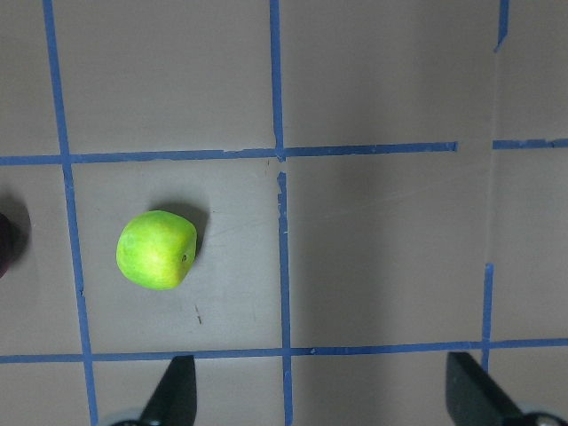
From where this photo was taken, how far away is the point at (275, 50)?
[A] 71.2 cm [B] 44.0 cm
B
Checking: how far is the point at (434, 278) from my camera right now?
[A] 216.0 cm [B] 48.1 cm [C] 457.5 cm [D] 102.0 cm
B
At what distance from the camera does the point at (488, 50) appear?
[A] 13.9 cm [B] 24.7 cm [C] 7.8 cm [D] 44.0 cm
D
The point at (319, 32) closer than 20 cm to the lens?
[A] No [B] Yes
A
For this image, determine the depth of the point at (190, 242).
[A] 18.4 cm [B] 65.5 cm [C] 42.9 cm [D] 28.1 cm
C
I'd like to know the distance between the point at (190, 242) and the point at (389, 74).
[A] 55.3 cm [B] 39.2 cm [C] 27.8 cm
C
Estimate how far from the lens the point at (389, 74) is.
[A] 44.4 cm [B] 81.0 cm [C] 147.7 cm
A
